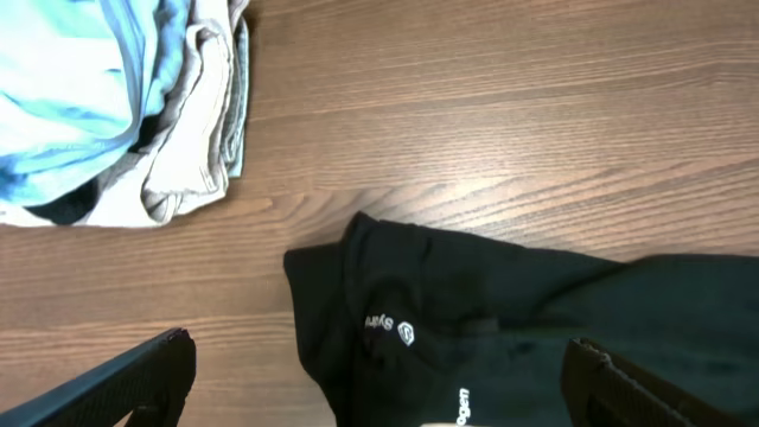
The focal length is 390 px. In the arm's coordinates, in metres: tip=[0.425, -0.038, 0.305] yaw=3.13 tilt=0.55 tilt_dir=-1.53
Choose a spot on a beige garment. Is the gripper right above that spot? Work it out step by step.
Beige garment: at (164, 179)
Where the gripper would land: (388, 275)
Gap right in the image ≈ -0.190 m
Gap up in the image ≈ 0.082 m
Image right, in the arm's axes = (cos(yaw), sin(yaw)) = (cos(3.13), sin(3.13)) = (-1.000, 0.012)
Image up, in the arm's axes = (-sin(yaw), cos(yaw)) = (-0.012, -1.000)
Move = gap right * image right + gap up * image up = -0.190 * (-1.000, 0.012) + 0.082 * (-0.012, -1.000) = (0.189, -0.084) m
Target = tip + move = (0.425, -0.038) + (0.189, -0.084) = (0.614, -0.122) m
Distance to move = sqrt(0.189^2 + (-0.084)^2) = 0.207 m
Lined up (within 0.02 m)? 0.207 >= 0.02, so no
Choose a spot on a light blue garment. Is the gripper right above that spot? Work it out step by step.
Light blue garment: at (90, 51)
Where the gripper would land: (388, 275)
Gap right in the image ≈ -0.212 m
Gap up in the image ≈ 0.163 m
Image right, in the arm's axes = (cos(yaw), sin(yaw)) = (cos(3.13), sin(3.13)) = (-1.000, 0.012)
Image up, in the arm's axes = (-sin(yaw), cos(yaw)) = (-0.012, -1.000)
Move = gap right * image right + gap up * image up = -0.212 * (-1.000, 0.012) + 0.163 * (-0.012, -1.000) = (0.210, -0.166) m
Target = tip + move = (0.425, -0.038) + (0.210, -0.166) = (0.635, -0.204) m
Distance to move = sqrt(0.210^2 + (-0.166)^2) = 0.268 m
Lined up (within 0.02 m)? 0.268 >= 0.02, so no
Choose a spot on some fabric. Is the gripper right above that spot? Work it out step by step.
Fabric: at (441, 313)
Where the gripper would land: (388, 275)
Gap right in the image ≈ 0.052 m
Gap up in the image ≈ -0.036 m
Image right, in the arm's axes = (cos(yaw), sin(yaw)) = (cos(3.13), sin(3.13)) = (-1.000, 0.012)
Image up, in the arm's axes = (-sin(yaw), cos(yaw)) = (-0.012, -1.000)
Move = gap right * image right + gap up * image up = 0.052 * (-1.000, 0.012) + (-0.036) * (-0.012, -1.000) = (-0.052, 0.037) m
Target = tip + move = (0.425, -0.038) + (-0.052, 0.037) = (0.373, -0.001) m
Distance to move = sqrt((-0.052)^2 + 0.037^2) = 0.064 m
Lined up (within 0.02 m)? 0.064 >= 0.02, so no
